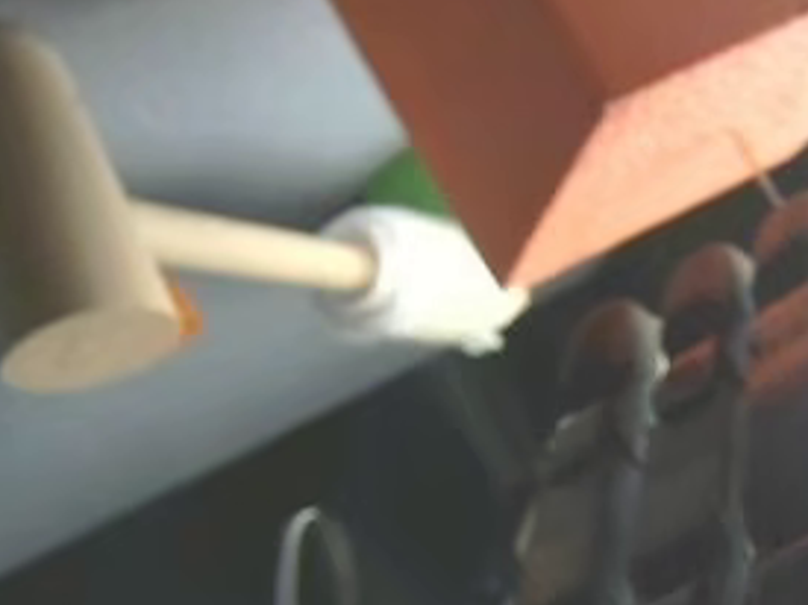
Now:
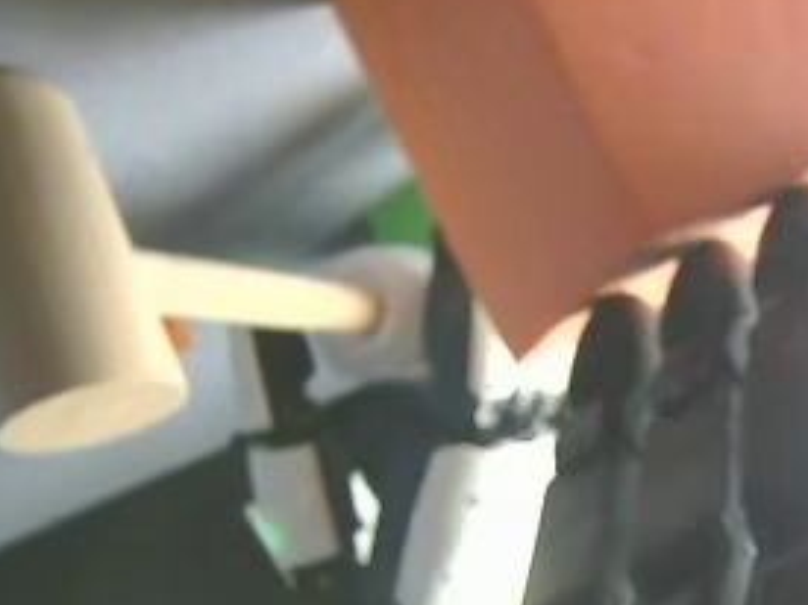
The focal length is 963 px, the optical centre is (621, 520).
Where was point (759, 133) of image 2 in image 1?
[709, 8]
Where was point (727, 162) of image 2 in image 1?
[678, 36]
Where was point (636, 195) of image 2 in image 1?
[588, 69]
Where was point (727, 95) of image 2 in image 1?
out of view
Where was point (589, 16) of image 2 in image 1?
out of view
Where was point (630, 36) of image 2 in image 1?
out of view
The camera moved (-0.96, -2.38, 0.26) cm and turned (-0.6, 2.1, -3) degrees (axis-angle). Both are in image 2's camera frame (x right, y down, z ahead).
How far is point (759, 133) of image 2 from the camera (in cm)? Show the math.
Same point in image 1: (709, 8)
Lens distortion: small
Without the rotation = (709, 8) rotated by (0.6, -2.1, 3) degrees = (701, 1)
Disparity in y = 1 - 133 = -132 px
Pixels from centre = 1 - 520 = -519 px
Depth = (focal length * move down - pixels from centre * move ahead) / disparity = (963 * (-2.38) - (-519) * 0.26) / (-132) = (-2291.94 - (-134.94)) / (-132) = -2157 / (-132) = 16.3 cm
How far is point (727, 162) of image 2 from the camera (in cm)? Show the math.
Same point in image 1: (678, 36)
Lens distortion: small
Without the rotation = (678, 36) rotated by (0.6, -2.1, 3) degrees = (668, 27)
Disparity in y = 27 - 162 = -135 px
Pixels from centre = 27 - 520 = -493 px
Depth = (focal length * move down - pixels from centre * move ahead) / disparity = (963 * (-2.38) - (-493) * 0.26) / (-135) = (-2291.94 - (-128.18)) / (-135) = -2163.76 / (-135) = 16.0 cm
